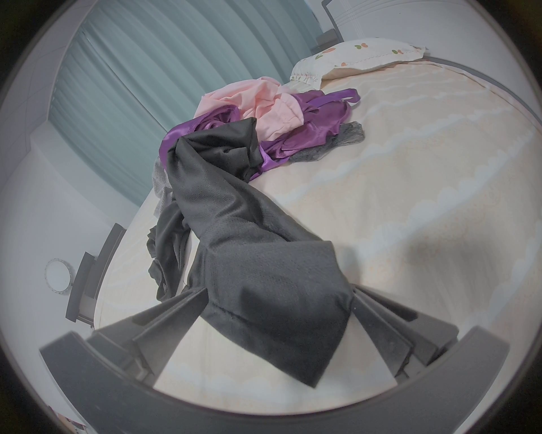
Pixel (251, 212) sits 0.12 m from the camera.
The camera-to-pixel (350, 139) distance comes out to 0.14 m.
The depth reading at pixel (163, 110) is 1.02 m.
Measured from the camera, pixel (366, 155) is 0.12 m away.
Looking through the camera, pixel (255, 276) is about 0.09 m away.
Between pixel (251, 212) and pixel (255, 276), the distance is 0.05 m.
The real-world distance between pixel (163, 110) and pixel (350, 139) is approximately 1.74 m.
